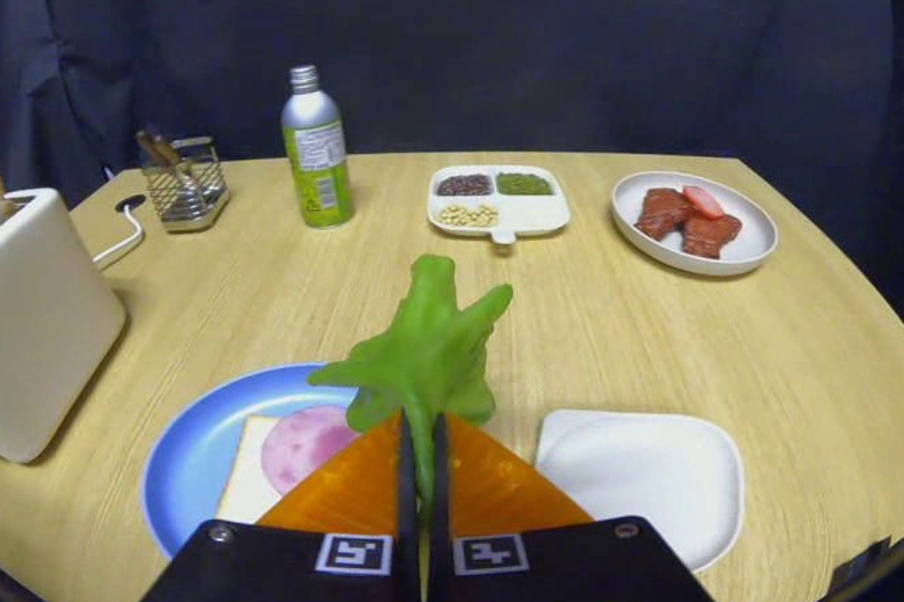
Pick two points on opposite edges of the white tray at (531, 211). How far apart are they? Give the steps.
Actual size ≈ 16.8 cm
Opposite edges: (428, 204), (567, 204)
Apparent size = 567 - 428 = 139 px
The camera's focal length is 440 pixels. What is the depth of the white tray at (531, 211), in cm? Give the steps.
Distance from the camera = focal length × actual size / apparent size = 440 × 16.8 / 139 = 53.2 cm
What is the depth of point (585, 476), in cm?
22.2
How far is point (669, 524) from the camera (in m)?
0.18
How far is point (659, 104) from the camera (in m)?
0.67
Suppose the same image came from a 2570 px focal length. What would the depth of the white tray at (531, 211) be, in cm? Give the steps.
Distance from the camera = focal length × actual size / apparent size = 2570 × 16.8 / 139 = 310.6 cm
